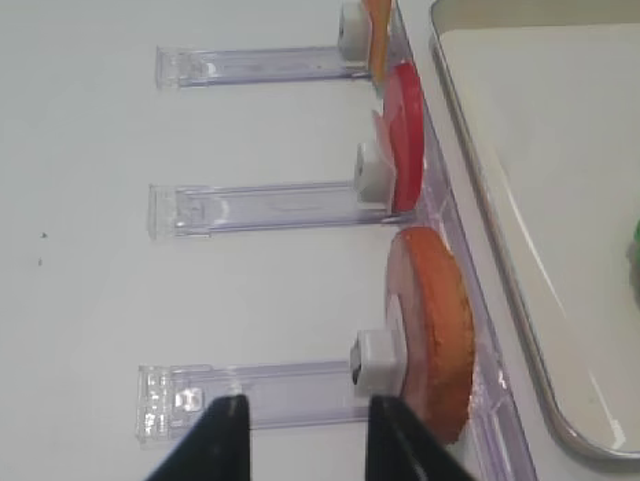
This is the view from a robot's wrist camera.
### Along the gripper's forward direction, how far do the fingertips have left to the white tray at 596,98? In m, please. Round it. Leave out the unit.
0.38

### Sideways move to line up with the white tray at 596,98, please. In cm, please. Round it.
right by 21

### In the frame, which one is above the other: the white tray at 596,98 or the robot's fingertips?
the white tray at 596,98

